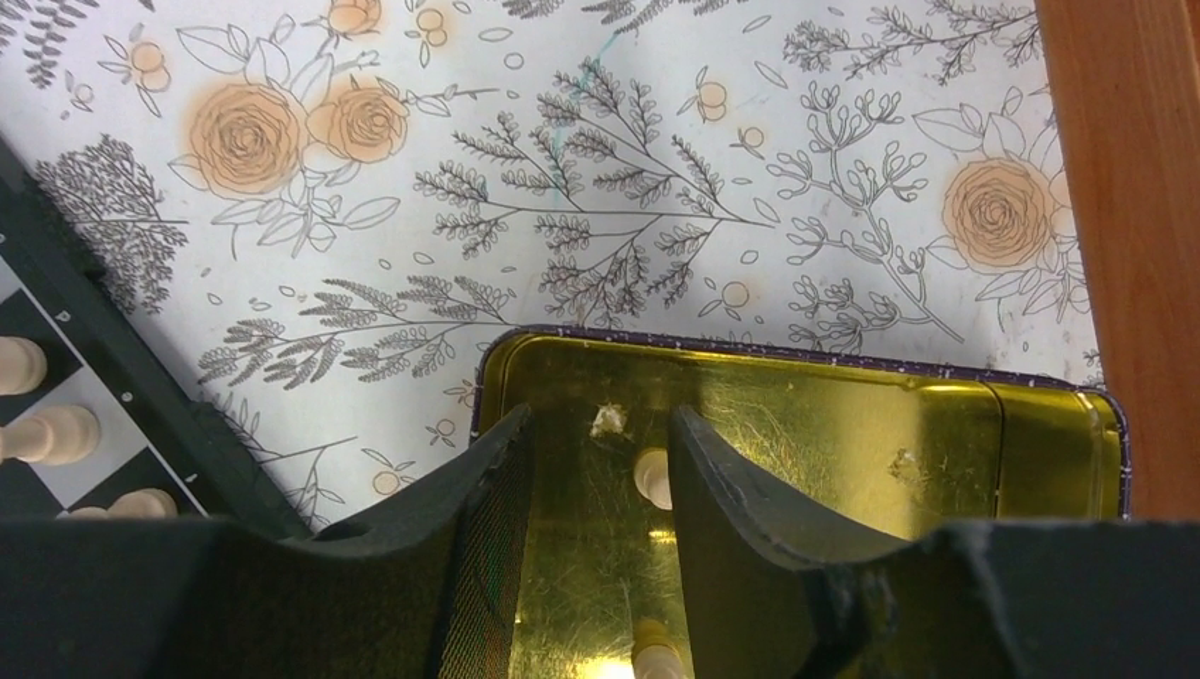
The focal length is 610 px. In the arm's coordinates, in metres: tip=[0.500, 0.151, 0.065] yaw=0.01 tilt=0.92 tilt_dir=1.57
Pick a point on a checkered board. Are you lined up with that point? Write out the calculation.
Checkered board: pixel (43, 491)
Going straight down, the gripper lands at: (602, 409)
Error right in the image ≈ -0.173 m
Error up in the image ≈ -0.023 m
Image right, in the arm's axes = (cos(yaw), sin(yaw)) = (cos(0.01), sin(0.01)) = (1.000, 0.010)
Image up, in the arm's axes = (-sin(yaw), cos(yaw)) = (-0.010, 1.000)
Move = error right × image right + error up × image up = -0.173 × (1.000, 0.010) + (-0.023) × (-0.010, 1.000) = (-0.173, -0.025) m
Target = tip + move = (0.500, 0.151) + (-0.173, -0.025) = (0.327, 0.126) m
Length of the move = √((-0.173)² + (-0.025)²) = 0.175 m
Lined up (within 0.02 m)? 0.175 ≥ 0.02, so no
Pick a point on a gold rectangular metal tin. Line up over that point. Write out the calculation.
Gold rectangular metal tin: pixel (914, 449)
Going straight down, the gripper lands at: (602, 409)
Error right in the image ≈ 0.105 m
Error up in the image ≈ -0.015 m
Image right, in the arm's axes = (cos(yaw), sin(yaw)) = (cos(0.01), sin(0.01)) = (1.000, 0.010)
Image up, in the arm's axes = (-sin(yaw), cos(yaw)) = (-0.010, 1.000)
Move = error right × image right + error up × image up = 0.105 × (1.000, 0.010) + (-0.015) × (-0.010, 1.000) = (0.105, -0.014) m
Target = tip + move = (0.500, 0.151) + (0.105, -0.014) = (0.605, 0.137) m
Length of the move = √(0.105² + (-0.014)²) = 0.106 m
Lined up to begin with (within 0.02 m)? 0.106 ≥ 0.02, so no
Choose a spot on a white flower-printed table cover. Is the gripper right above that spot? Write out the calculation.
White flower-printed table cover: pixel (364, 180)
Going straight down, the gripper lands at: (602, 409)
Error right in the image ≈ -0.080 m
Error up in the image ≈ 0.078 m
Image right, in the arm's axes = (cos(yaw), sin(yaw)) = (cos(0.01), sin(0.01)) = (1.000, 0.010)
Image up, in the arm's axes = (-sin(yaw), cos(yaw)) = (-0.010, 1.000)
Move = error right × image right + error up × image up = -0.080 × (1.000, 0.010) + 0.078 × (-0.010, 1.000) = (-0.081, 0.077) m
Target = tip + move = (0.500, 0.151) + (-0.081, 0.077) = (0.419, 0.228) m
Length of the move = √((-0.081)² + 0.077²) = 0.112 m
Lined up (within 0.02 m)? 0.112 ≥ 0.02, so no
